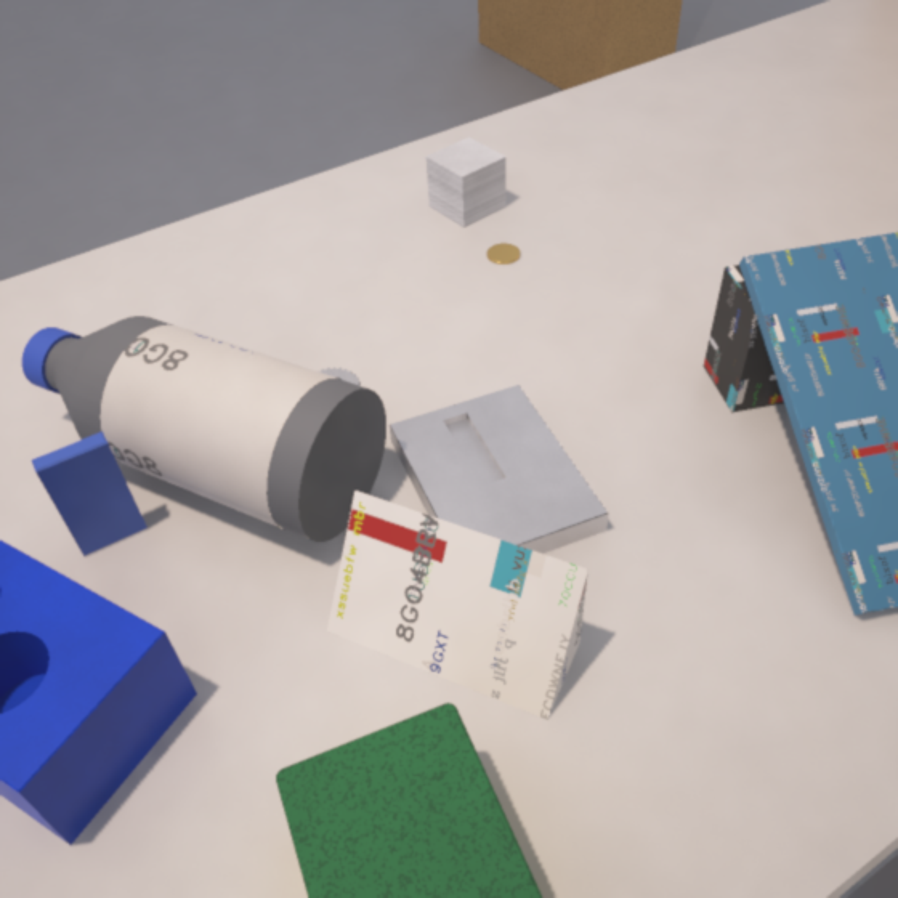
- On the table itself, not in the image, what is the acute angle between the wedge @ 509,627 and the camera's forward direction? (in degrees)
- About 62°
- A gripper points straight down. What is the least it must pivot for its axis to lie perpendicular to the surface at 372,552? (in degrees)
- About 54°
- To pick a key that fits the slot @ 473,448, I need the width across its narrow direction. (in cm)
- About 1.2 centimetres
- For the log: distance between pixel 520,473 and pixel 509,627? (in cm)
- About 8.6 centimetres
